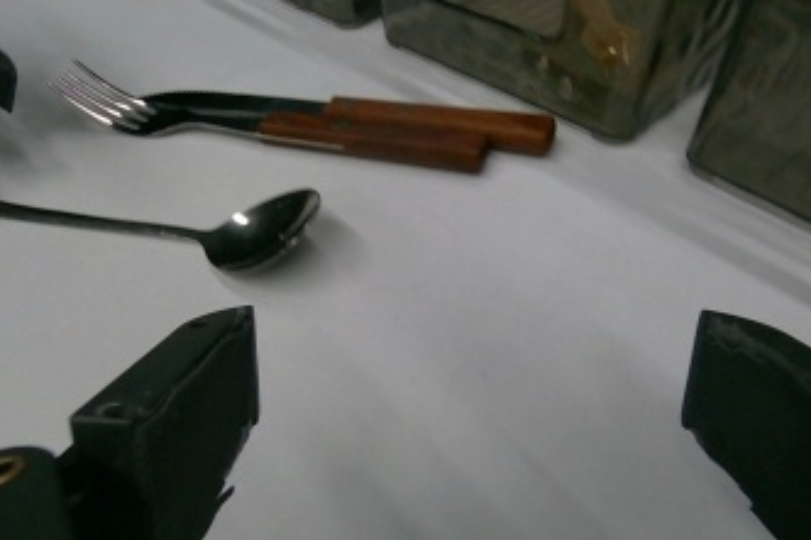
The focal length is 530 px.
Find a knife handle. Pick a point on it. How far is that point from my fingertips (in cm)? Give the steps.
Where the fingertips would meet: pixel (459, 324), depth ≈ 11.2 cm
Knife handle: pixel (516, 130), depth ≈ 20.4 cm
Ahead = object depth - fingertip depth = 20.4 - 11.2 = 9.2 cm
Right of the fingertips ≈ 2.9 cm
Down from the fingertips ≈ -6.9 cm
Distance = √(ahead² + right² + down²) = √(9.2² + 2.9² + (-6.9)²) = 11.9 cm
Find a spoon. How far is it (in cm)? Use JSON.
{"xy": [260, 230], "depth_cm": 17.7}
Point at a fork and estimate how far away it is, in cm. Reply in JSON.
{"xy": [445, 138], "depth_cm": 20.6}
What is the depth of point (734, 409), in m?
0.083
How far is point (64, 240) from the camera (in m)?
0.200
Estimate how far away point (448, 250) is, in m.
0.179
